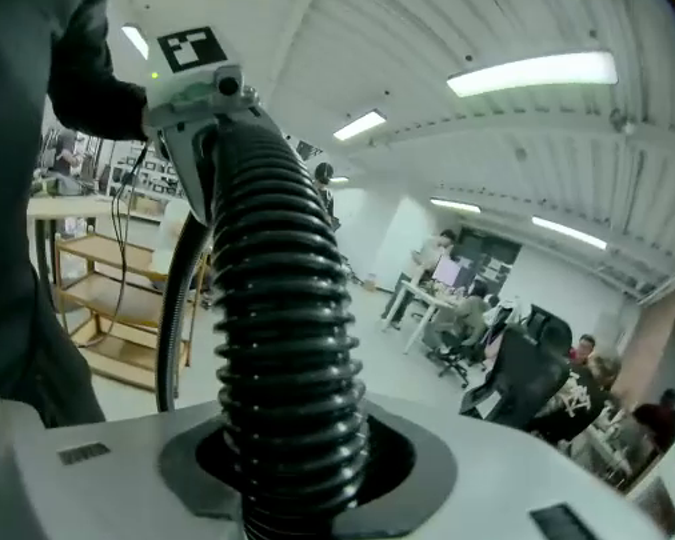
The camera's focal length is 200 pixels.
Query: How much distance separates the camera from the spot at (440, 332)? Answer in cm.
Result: Its depth is about 246.6 centimeters.
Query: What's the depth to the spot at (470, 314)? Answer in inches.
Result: It's about 87.6 inches away.
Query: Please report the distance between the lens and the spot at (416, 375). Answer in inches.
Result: 80.6 inches from the camera.
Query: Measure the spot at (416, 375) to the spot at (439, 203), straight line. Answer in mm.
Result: My estimate is 3691 millimeters.
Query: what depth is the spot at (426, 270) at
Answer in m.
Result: That's 2.738 meters.
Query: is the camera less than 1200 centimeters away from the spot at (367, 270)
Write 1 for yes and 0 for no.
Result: 1
